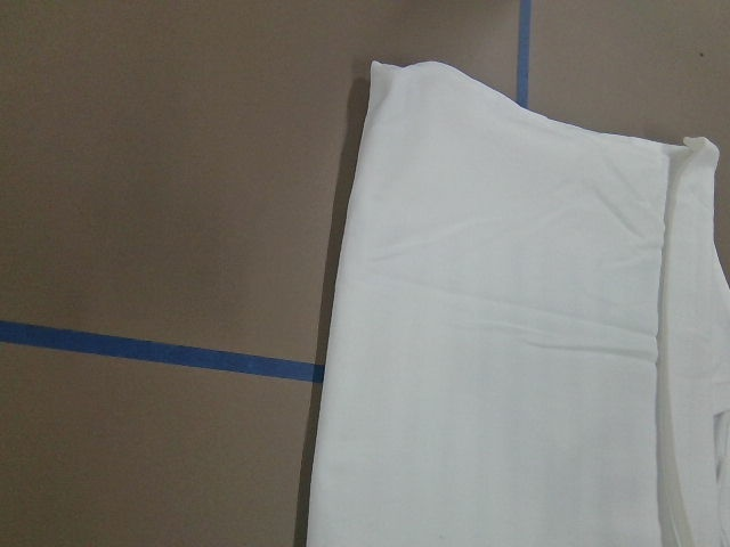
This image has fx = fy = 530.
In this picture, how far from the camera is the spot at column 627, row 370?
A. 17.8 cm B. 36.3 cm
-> B
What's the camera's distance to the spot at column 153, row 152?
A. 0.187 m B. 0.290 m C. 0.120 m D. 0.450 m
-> B
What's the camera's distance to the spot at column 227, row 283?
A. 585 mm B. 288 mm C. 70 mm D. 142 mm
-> B
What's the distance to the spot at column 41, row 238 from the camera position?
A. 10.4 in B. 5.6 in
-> A
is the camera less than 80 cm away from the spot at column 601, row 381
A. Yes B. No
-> A
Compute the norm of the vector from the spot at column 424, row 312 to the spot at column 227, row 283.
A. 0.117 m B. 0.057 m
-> A
